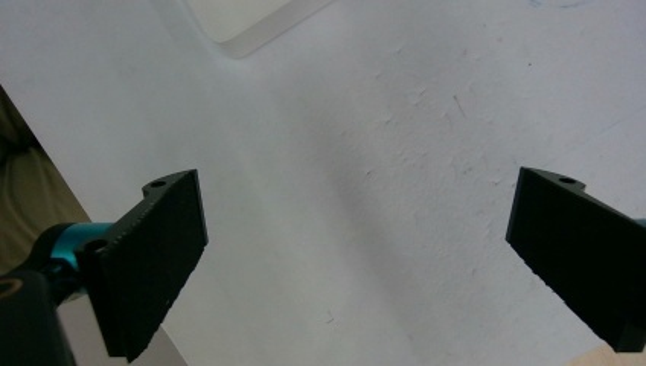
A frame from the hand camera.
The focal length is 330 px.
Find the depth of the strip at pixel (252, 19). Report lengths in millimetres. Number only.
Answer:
170
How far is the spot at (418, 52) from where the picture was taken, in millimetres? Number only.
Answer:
197
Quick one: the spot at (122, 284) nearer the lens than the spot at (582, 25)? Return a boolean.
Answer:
true
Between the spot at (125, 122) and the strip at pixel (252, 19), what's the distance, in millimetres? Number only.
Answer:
105
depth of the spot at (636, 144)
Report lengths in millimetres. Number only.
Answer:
198
